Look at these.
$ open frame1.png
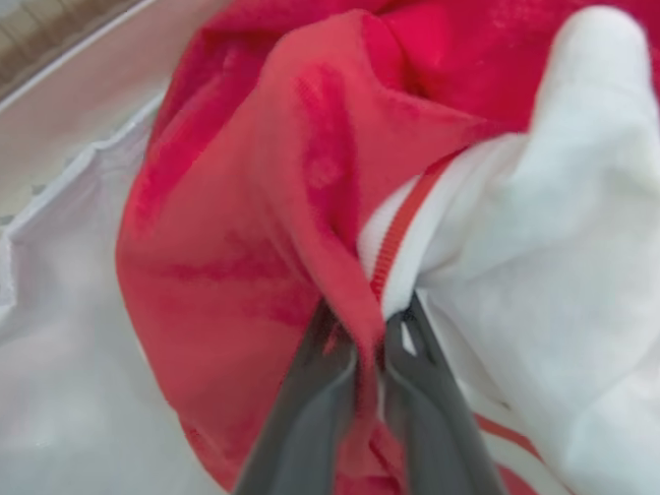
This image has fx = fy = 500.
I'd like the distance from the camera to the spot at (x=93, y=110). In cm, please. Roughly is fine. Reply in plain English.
15 cm from the camera.

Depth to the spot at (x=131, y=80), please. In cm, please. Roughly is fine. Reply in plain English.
Approximately 15 cm.

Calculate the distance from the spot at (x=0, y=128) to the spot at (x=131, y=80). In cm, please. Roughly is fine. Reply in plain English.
Roughly 4 cm.

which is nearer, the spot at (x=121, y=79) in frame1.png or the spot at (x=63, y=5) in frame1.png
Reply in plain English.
The spot at (x=63, y=5) in frame1.png, I think.

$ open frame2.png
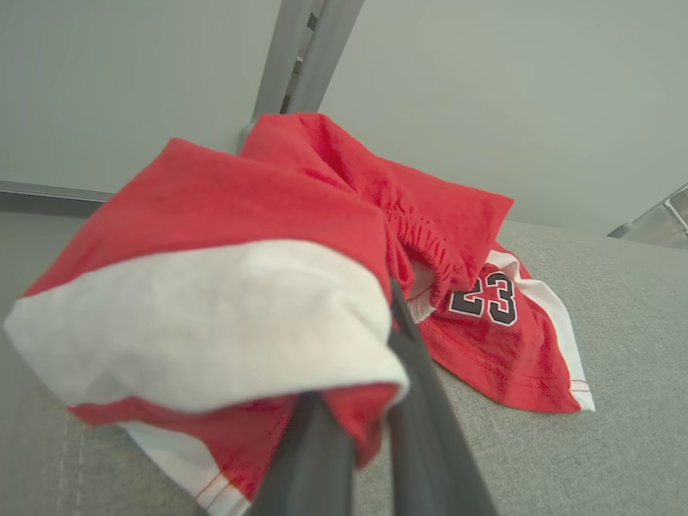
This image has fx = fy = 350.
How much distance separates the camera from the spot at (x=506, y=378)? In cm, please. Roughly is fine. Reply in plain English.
Roughly 18 cm from the viewpoint.

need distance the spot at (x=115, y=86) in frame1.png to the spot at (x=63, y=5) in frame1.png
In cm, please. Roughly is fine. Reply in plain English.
It comes to 3 cm.

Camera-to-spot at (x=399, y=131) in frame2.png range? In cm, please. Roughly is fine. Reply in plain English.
That's 52 cm.

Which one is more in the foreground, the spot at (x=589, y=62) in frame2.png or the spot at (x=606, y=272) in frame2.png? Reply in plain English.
Pretty sure it's the spot at (x=606, y=272) in frame2.png.

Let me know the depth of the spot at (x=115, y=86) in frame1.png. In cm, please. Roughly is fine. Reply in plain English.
About 15 cm from the camera.

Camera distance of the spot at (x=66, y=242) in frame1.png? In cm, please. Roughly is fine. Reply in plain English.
It's about 16 cm away.

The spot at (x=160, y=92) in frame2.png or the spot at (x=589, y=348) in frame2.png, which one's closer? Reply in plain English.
The spot at (x=589, y=348) in frame2.png.

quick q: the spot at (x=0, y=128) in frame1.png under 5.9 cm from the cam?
no

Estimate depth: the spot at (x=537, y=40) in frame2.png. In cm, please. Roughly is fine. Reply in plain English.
Roughly 45 cm.

